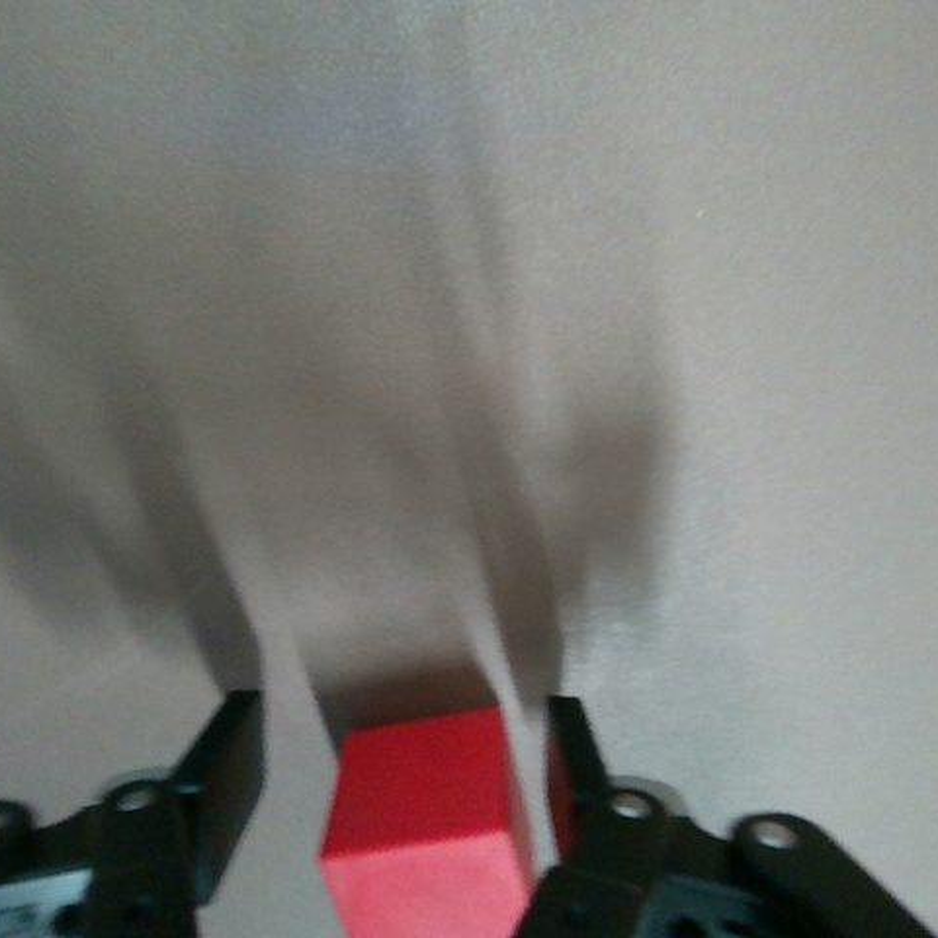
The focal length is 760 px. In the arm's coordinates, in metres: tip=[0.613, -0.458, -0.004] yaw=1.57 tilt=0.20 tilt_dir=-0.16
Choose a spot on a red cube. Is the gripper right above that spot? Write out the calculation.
Red cube: at (428, 813)
Where the gripper would land: (404, 763)
Offset right in the picture: about 0.007 m
Offset up in the picture: about 0.014 m (measured parallel to the ground, though from here the point appears below the landing spot)
Picture right, in the arm's axes = (cos(yaw), sin(yaw)) = (cos(1.57), sin(1.57)) = (0.001, 1.000)
Picture up, in the arm's axes = (-sin(yaw), cos(yaw)) = (-1.000, 0.001)
Move = offset right * picture right + offset up * picture up = 0.007 * (0.001, 1.000) + 0.014 * (-1.000, 0.001) = (-0.014, 0.007) m
New position = tip + move = (0.613, -0.458) + (-0.014, 0.007) = (0.599, -0.451) m
Distance to move = sqrt((-0.014)^2 + 0.007^2) = 0.016 m
Lined up (within 0.02 m)? 0.016 < 0.02, so yes
